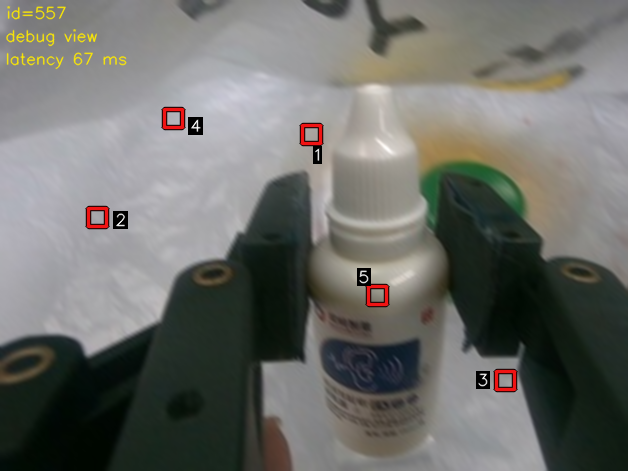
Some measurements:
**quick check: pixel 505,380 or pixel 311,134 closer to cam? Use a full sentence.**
Between pixel 311,134 and pixel 505,380, the nearer to the camera turns out to be pixel 505,380.

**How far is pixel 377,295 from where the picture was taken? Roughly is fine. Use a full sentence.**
Pixel 377,295 sits 8 centimeters from the camera.

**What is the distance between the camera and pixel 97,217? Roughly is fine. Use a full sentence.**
By my estimate, pixel 97,217 is 21 centimeters from the camera.

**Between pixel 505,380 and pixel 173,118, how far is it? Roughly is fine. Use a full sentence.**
The segment joining pixel 173,118 and pixel 505,380 has a length of 22 centimeters.

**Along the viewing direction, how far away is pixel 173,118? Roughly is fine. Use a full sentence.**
The distance between the lens and pixel 173,118 is 25 centimeters.

